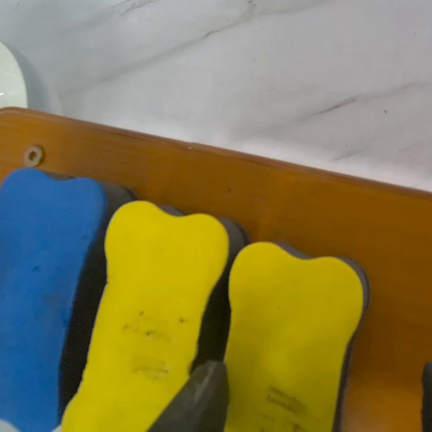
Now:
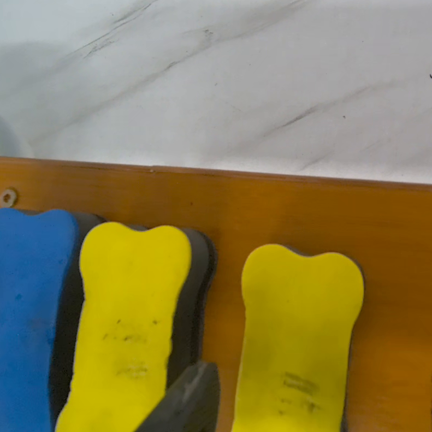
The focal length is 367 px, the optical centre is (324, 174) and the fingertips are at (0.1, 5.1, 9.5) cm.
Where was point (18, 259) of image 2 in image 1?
[40, 226]
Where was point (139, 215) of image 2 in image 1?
[171, 195]
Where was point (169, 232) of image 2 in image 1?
[206, 222]
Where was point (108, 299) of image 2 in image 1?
[132, 286]
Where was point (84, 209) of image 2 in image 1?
[113, 180]
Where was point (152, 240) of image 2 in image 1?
[187, 228]
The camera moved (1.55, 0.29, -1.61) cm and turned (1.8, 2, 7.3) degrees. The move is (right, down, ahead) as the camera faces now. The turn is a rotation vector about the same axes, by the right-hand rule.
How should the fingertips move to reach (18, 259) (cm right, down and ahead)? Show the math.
Same point in image 1: (40, 226)
Lens distortion: small, but non-square pixels can throw off triangulation
Estimated depth ≈ 12.4 cm
Right of the camera ≈ -10.3 cm
Down from the camera ≈ 2.7 cm
Offset = (right, down, depth) − fingertips = (-10.3, 2.7, 12.4) − (0.1, 5.1, 9.5) = (-10.4, -2.4, 2.9) cm
Is that point where the fingertips would close? no
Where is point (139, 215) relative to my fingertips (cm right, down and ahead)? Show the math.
Same point in image 1: (171, 195)
Lens distortion: small
Corrected for the turn = (171, 195) rotated by (-1.8, -2, -7.3) degrees = (160, 227)
Parallax in x = 160 − 139 = 21 px
Pixels from centre = 160 − 324 = -164 px
Depth = (focal length × move right − pixels from centre × move ahead) / parallax = (367 × 1.55 − (-164) × (-1.61)) / 21 = (568.85 − 264.04) / 21 = 304.81 / 21 = 14.5 cm
Right of the camera = (x − centre x) × depth / focal length = (139 − 324) × 14.5 / 367 = -7.3 cm
Down from the camera = (y − centre y) × depth / focal length = (215 − 174) × 14.5 / 367 = 1.6 cm
Offset = (right, down, depth) − fingertips = (-7.3, 1.6, 14.5) − (0.1, 5.1, 9.5) = (-7.4, -3.5, 5.0) cm
Is that point where the fingertips would close? no
